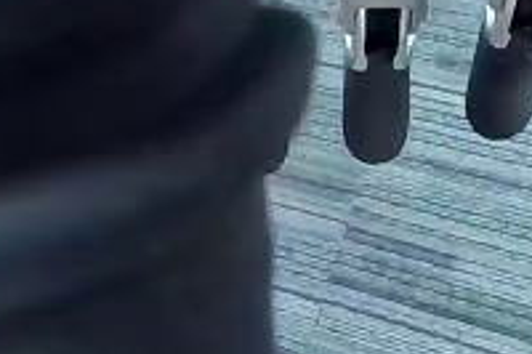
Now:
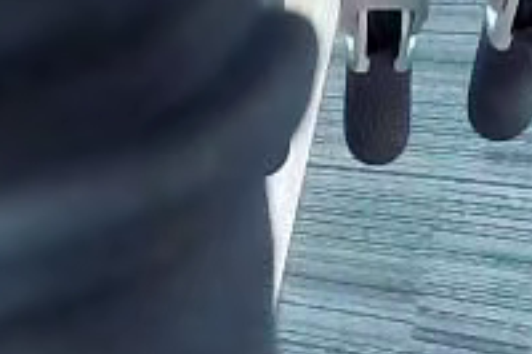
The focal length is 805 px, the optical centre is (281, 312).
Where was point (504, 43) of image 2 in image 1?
on the gripper
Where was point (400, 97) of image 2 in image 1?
on the gripper
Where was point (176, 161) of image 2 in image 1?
on the gripper
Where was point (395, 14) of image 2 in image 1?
on the gripper
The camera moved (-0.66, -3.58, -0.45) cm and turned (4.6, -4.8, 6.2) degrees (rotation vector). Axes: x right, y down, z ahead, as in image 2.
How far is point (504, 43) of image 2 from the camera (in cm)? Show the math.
In image 1: it moves with the camera, so can't triangulate
Depth by eye ≈ 16.9 cm
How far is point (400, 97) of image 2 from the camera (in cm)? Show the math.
In image 1: it moves with the camera, so can't triangulate
Depth by eye ≈ 17.9 cm
